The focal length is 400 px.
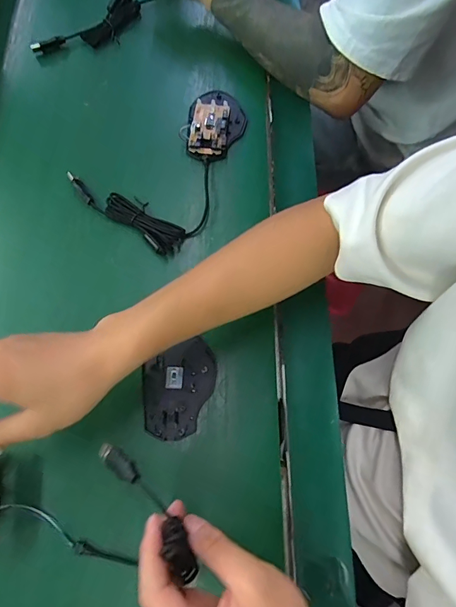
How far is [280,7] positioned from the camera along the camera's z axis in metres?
0.500

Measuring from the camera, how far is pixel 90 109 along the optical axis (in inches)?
21.27

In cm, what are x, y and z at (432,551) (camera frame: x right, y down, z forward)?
(17.8, 21.6, 34.8)

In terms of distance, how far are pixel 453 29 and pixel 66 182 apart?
0.548m

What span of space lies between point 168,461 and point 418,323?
10.76 inches

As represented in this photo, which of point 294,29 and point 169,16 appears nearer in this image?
point 294,29

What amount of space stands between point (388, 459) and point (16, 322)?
45.4cm

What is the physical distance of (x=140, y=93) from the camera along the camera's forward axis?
0.559m

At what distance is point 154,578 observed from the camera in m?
0.243

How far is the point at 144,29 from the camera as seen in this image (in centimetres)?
61.2

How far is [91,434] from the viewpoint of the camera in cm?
40.0

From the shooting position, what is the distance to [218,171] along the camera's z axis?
19.73 inches

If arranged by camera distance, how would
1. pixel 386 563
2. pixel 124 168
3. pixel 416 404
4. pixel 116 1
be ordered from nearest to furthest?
1. pixel 416 404
2. pixel 386 563
3. pixel 124 168
4. pixel 116 1

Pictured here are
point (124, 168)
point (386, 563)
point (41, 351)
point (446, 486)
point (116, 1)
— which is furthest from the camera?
point (116, 1)

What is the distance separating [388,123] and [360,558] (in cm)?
64.7

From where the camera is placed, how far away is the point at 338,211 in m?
0.330

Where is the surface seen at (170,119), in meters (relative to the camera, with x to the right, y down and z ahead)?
(-0.080, -0.259, 0.563)

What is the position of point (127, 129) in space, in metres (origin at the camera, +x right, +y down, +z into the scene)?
(-0.137, -0.237, 0.546)

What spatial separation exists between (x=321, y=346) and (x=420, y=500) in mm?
168

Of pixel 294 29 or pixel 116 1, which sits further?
pixel 116 1

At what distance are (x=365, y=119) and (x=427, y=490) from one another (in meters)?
0.584

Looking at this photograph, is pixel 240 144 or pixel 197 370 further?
pixel 240 144

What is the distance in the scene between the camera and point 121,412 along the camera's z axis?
0.409m
